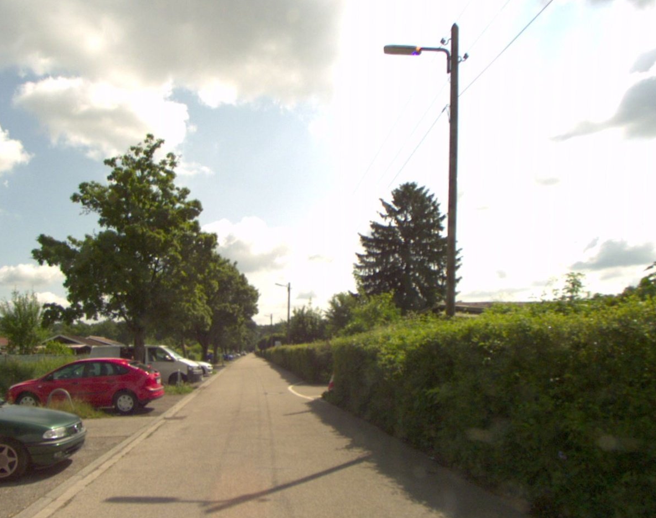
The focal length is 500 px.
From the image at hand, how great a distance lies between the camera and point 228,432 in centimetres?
977

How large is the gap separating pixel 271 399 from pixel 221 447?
26.5 ft

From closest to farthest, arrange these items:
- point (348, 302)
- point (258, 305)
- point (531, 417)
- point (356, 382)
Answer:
point (531, 417)
point (356, 382)
point (258, 305)
point (348, 302)

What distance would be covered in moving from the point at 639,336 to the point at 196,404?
13.3 metres

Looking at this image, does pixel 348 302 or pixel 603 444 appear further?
pixel 348 302

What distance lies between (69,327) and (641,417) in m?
18.6

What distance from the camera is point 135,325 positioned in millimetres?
18218

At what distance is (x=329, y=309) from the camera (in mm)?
52890

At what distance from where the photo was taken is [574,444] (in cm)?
422

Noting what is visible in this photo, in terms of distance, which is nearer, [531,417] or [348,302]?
[531,417]

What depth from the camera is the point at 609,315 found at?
226 inches

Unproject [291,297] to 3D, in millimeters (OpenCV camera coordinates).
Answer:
(-3693, 3535, 46466)

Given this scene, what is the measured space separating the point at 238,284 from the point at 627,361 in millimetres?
42558

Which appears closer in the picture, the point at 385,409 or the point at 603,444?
the point at 603,444

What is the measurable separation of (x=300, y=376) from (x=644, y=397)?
23.9m

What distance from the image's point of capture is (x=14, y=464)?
530 centimetres

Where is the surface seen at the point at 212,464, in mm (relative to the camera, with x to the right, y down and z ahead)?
(-1759, 3038, 6996)

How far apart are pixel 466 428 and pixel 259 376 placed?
940 inches

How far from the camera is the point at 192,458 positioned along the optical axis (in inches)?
290

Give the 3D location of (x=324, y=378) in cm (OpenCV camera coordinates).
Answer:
(-30, 524, 2188)

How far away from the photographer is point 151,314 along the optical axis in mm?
18380

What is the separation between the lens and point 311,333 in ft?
167

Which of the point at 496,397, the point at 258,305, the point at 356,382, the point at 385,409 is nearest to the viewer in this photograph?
the point at 496,397
